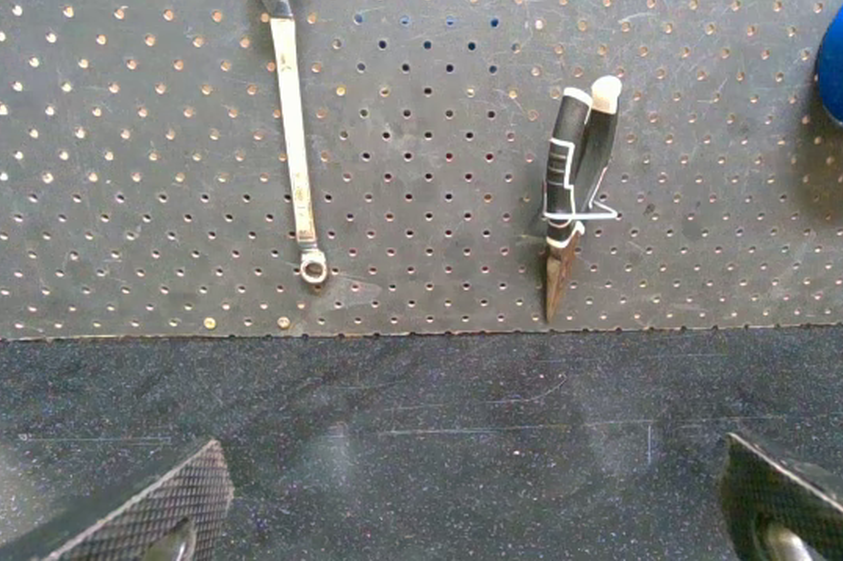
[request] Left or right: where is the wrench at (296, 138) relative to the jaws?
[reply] Going by the photo, left.
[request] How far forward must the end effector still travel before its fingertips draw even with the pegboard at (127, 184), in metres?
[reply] The pegboard at (127, 184) is 0.23 metres ahead.
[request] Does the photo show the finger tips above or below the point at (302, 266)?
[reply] In the photo, the finger tips are below the point at (302, 266).
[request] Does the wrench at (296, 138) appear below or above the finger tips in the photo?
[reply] The wrench at (296, 138) appears above the finger tips in the photo.
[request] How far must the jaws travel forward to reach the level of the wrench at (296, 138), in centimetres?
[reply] Approximately 24 centimetres.
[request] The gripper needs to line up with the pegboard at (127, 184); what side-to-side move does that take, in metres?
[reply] Estimate: 0.23 metres to the left.
